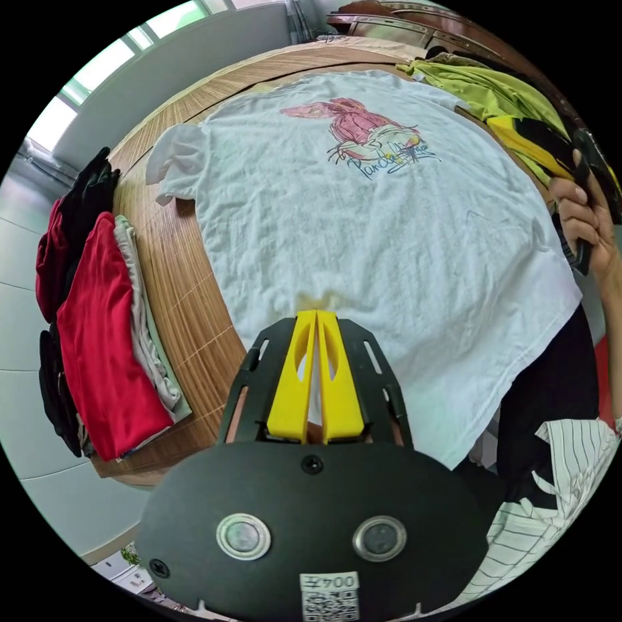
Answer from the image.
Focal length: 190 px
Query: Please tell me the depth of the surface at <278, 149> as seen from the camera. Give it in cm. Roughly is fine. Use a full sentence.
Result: The estimated depth of the surface at <278, 149> from the camera is 26 centimeters.
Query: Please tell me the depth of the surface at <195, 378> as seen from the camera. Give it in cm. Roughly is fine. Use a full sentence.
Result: The estimated depth of the surface at <195, 378> from the camera is 21 centimeters.
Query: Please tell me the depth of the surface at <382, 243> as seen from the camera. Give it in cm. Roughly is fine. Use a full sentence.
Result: The estimated depth of the surface at <382, 243> from the camera is 21 centimeters.
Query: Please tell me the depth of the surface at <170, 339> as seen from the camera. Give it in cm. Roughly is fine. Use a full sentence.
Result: The estimated depth of the surface at <170, 339> from the camera is 22 centimeters.
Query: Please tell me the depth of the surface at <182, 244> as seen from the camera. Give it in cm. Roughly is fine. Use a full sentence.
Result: The estimated depth of the surface at <182, 244> from the camera is 24 centimeters.
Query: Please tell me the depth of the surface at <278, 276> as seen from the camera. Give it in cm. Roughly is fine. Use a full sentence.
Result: The estimated depth of the surface at <278, 276> from the camera is 21 centimeters.
